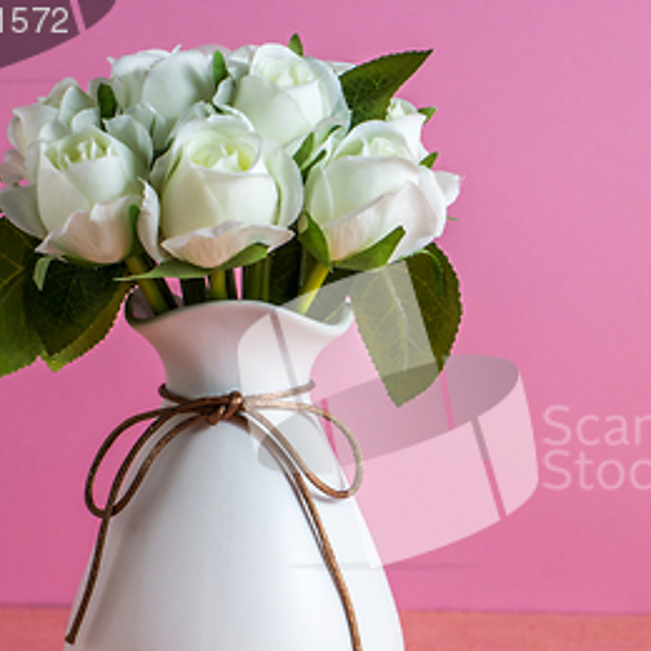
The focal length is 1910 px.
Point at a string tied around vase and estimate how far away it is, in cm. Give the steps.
Location: (269, 439)
Edge pixels: (96, 459), (354, 492)
Size in the image = sqrt((354 - 96)^2 + (492 - 459)^2) = 260 px
Real size: about 7.5 cm
Depth = focal length * real size / size in the image = 1910 * 7.5 / 260 = 55.1 cm
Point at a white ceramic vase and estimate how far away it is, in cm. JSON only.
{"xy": [236, 592], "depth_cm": 53.7}
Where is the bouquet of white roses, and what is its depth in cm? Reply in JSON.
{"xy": [219, 204], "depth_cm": 51.1}
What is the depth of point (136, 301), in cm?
55.6
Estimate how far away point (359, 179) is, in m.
0.52
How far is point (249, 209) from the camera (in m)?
0.51
